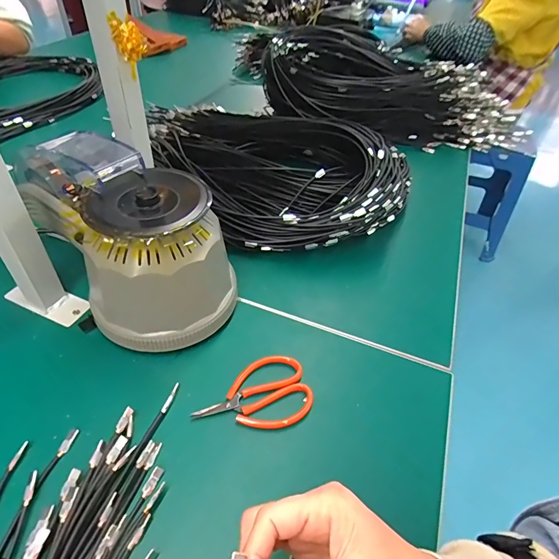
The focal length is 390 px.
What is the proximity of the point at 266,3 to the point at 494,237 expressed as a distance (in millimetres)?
1289

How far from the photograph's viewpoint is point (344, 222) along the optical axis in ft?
1.66

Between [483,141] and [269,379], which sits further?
[483,141]

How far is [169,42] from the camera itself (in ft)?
3.78

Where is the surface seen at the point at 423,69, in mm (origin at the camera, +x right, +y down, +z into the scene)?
(342, -501, 923)

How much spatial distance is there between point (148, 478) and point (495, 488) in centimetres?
221.2

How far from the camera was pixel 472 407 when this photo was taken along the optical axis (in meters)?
1.93

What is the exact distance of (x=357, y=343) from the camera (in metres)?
0.44

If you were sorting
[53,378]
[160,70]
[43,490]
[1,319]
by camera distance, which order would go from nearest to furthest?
[43,490]
[53,378]
[1,319]
[160,70]

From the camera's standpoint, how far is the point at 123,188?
395 mm

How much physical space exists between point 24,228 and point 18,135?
503 millimetres

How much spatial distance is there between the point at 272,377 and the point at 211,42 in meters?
1.24

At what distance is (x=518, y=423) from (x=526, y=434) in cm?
7.1

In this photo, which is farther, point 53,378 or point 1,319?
point 1,319

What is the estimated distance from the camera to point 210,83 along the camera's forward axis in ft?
4.49

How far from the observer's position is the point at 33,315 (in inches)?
17.30

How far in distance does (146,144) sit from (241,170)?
148 mm

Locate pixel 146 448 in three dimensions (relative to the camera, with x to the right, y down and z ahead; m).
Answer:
(-0.116, 0.148, 0.338)

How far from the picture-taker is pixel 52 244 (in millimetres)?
450

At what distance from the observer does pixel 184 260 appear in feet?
1.20

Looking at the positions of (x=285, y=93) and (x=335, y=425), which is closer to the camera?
(x=335, y=425)

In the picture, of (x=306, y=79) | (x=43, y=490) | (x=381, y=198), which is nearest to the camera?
(x=43, y=490)

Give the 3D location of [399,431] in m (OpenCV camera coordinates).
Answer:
(0.117, 0.148, 0.377)
